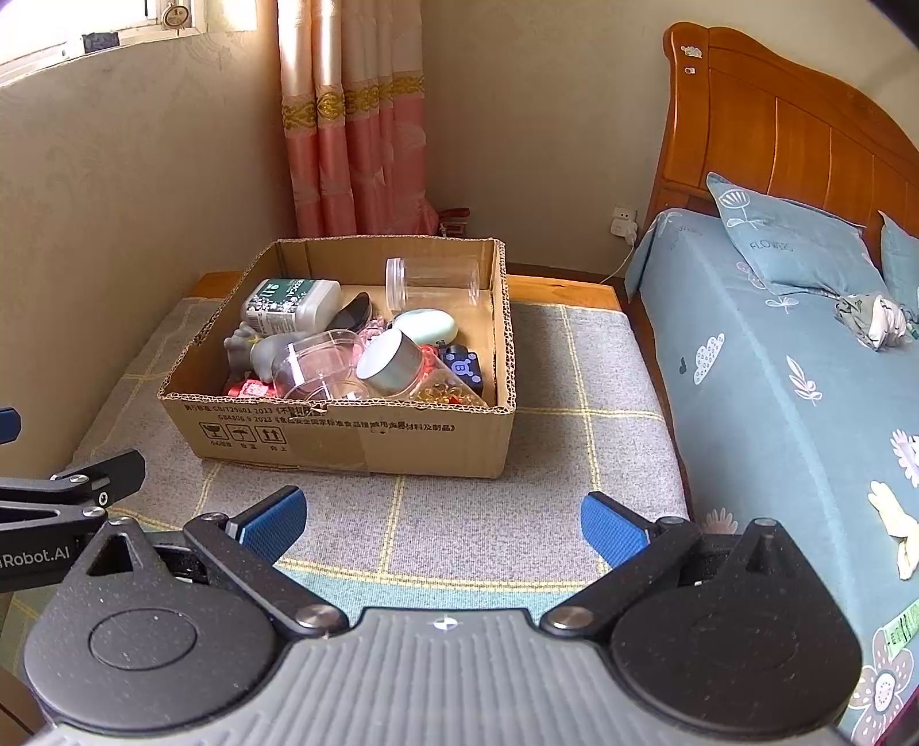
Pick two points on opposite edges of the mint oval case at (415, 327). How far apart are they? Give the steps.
Real span ≈ 5.8 cm
Endpoints: (392, 327), (458, 327)
Apparent span = 458 - 392 = 66 px
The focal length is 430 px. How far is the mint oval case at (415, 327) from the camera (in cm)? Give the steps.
Depth = focal length * real span / apparent span = 430 * 5.8 / 66 = 37.8 cm
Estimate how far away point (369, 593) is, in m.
0.249
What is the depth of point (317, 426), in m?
0.268
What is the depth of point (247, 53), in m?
0.472
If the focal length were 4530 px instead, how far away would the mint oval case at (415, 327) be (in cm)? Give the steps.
Depth = focal length * real span / apparent span = 4530 * 5.8 / 66 = 398.1 cm
